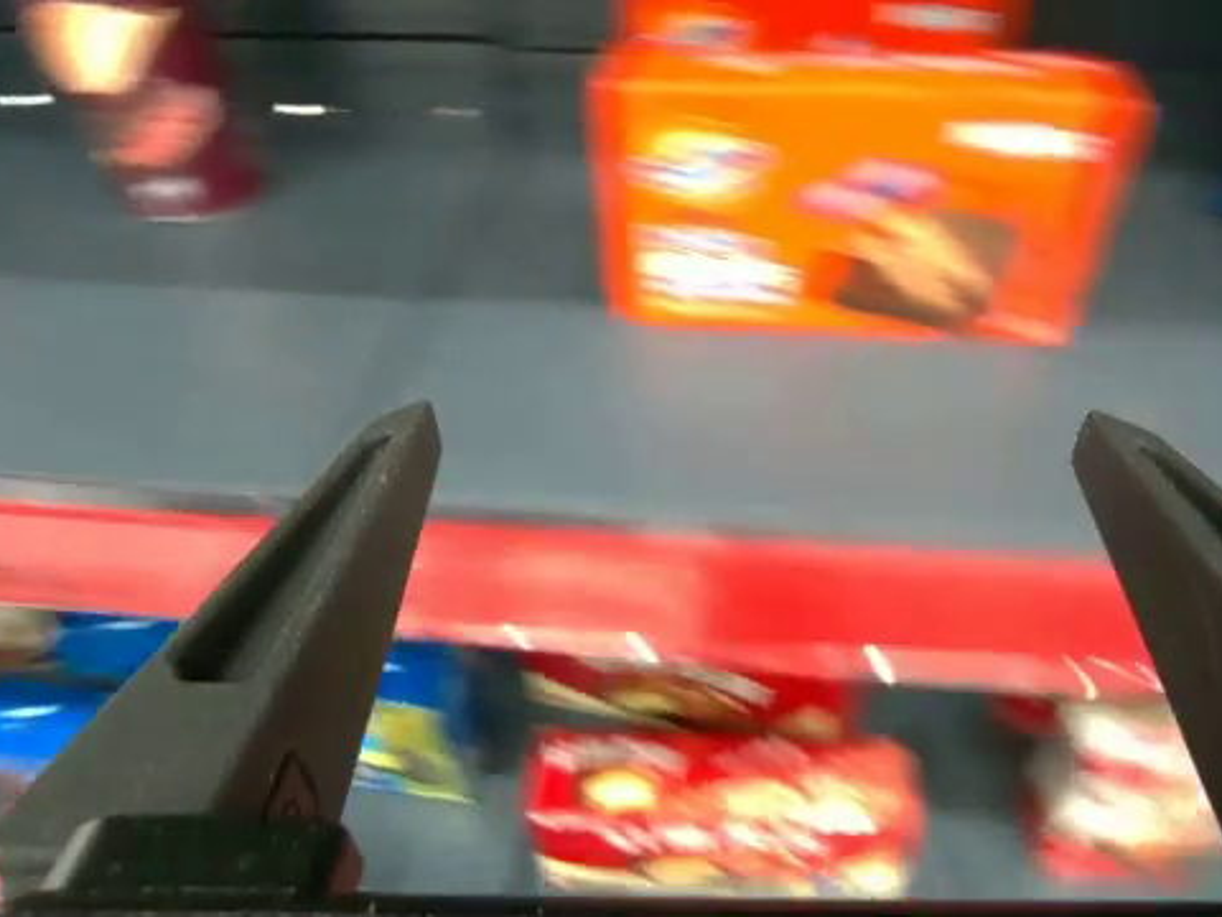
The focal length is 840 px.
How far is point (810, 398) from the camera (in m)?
0.32
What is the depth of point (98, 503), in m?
0.29
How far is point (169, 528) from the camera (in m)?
0.28
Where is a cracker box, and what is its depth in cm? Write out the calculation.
Position in the image: (683, 813)
Edges: (527, 808), (921, 819)
Apparent span = √((921 - 527)² + (819 - 808)²) = 394 px
Physical span ≈ 24.0 cm
Depth = focal length · physical span / apparent span = 840 · 24.0 / 394 = 51.2 cm
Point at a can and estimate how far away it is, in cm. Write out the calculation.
Position in the image: (128, 59)
Edges: (84, 122), (221, 68)
Apparent span = √((221 - 84)² + (122 - 68)²) = 147 px
Physical span ≈ 6.6 cm
Depth = focal length · physical span / apparent span = 840 · 6.6 / 147 = 37.7 cm
